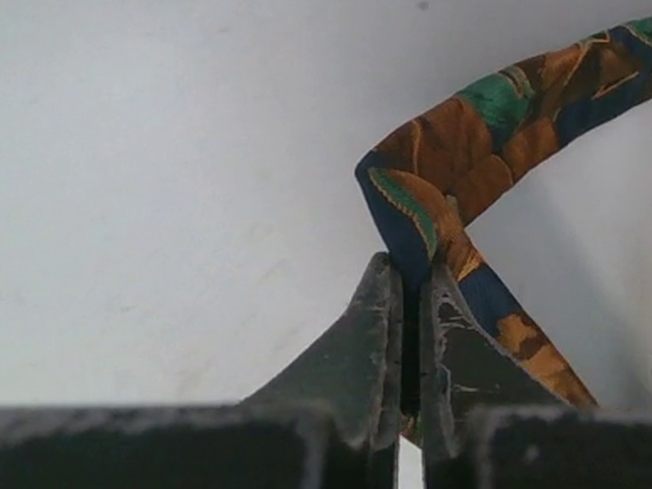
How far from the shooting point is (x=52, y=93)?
20.1 centimetres

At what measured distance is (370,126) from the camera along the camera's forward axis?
0.709ft

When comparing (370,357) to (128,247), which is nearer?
(370,357)

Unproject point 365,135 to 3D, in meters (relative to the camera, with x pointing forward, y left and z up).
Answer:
(0.216, -0.012, 0.033)

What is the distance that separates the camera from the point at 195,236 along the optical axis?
0.21 meters

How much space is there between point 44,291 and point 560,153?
0.16m

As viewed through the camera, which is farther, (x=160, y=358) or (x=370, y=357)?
(x=160, y=358)

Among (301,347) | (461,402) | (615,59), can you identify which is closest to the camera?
(461,402)

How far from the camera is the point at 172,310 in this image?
216mm

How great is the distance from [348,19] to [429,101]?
3.5cm

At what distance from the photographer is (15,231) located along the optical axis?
0.674 feet

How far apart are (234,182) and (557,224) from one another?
0.10 m

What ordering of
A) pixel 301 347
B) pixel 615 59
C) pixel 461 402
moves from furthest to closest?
pixel 301 347
pixel 615 59
pixel 461 402

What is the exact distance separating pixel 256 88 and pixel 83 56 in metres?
0.05

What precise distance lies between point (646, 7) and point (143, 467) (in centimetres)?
23.9

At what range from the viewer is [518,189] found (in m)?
0.23

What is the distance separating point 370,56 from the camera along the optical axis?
0.697 feet

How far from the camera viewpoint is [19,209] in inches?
8.06

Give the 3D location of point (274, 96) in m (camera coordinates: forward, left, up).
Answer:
(0.210, 0.014, 0.043)

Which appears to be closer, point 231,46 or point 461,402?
point 461,402

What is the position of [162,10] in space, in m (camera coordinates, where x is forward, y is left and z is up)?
(0.201, 0.044, 0.064)

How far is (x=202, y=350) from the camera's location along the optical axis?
0.720 ft
